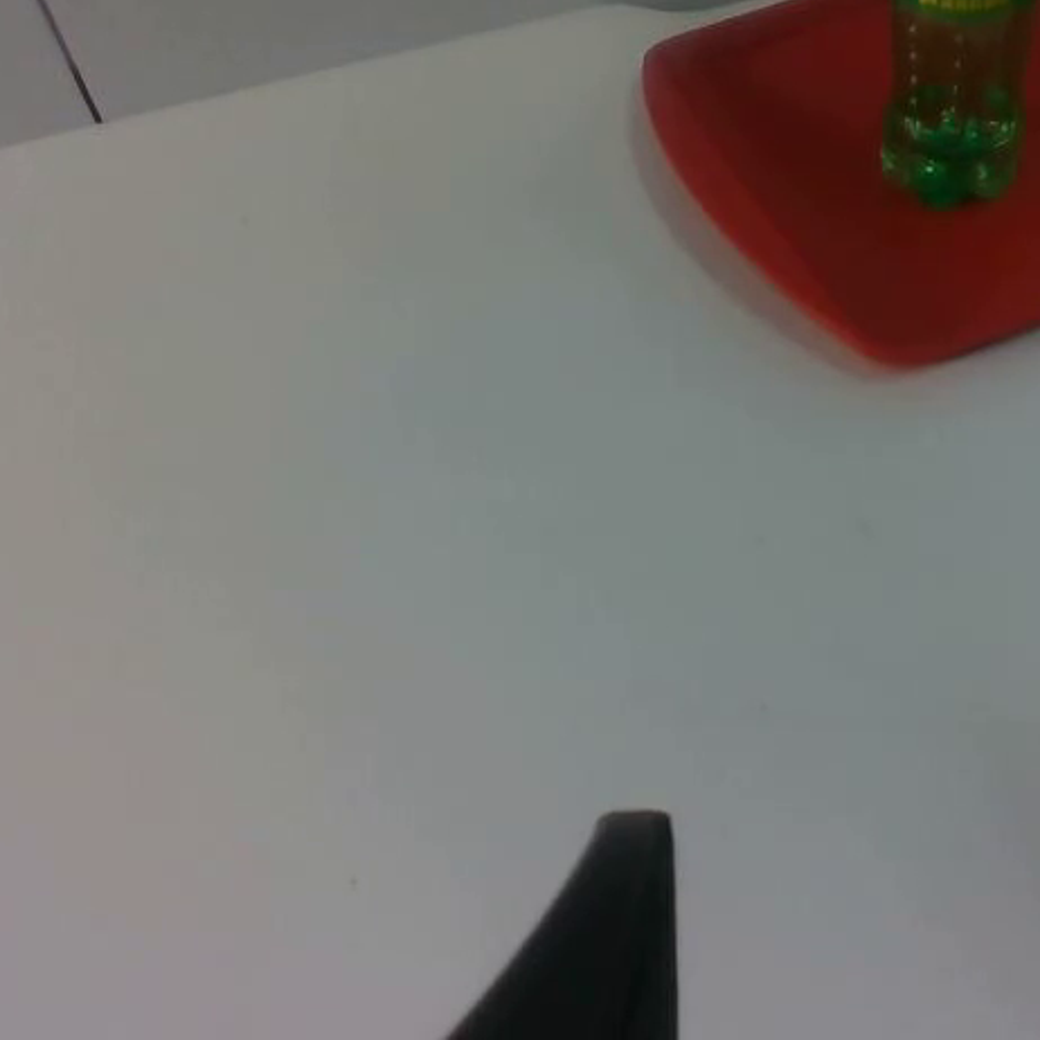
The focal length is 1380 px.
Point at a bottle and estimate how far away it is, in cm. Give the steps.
Pixel: (960, 10)
Edges: (894, 79), (1020, 84)
Size in pixels = √((1020 − 894)² + (84 − 79)²) = 126 px
Actual size ≈ 5.2 cm
Distance = focal length × actual size / size in pixels = 1380 × 5.2 / 126 = 57.0 cm
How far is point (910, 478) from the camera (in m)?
0.521
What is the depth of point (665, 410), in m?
0.552
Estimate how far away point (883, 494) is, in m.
0.517
